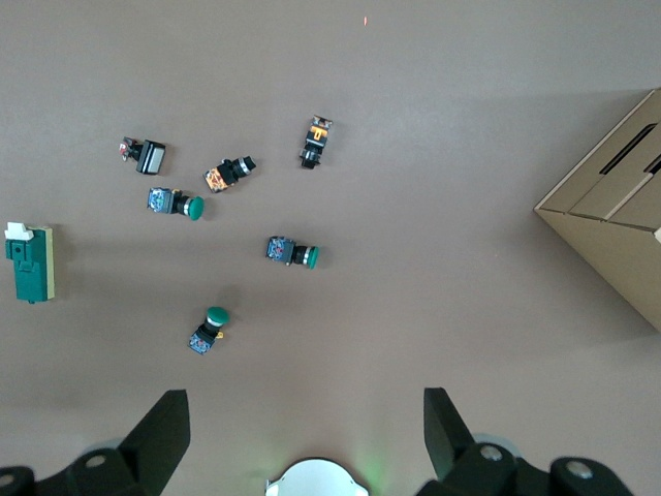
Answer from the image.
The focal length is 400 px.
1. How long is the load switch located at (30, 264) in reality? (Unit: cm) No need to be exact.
About 13cm.
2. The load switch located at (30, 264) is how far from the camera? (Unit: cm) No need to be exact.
63cm, roughly.
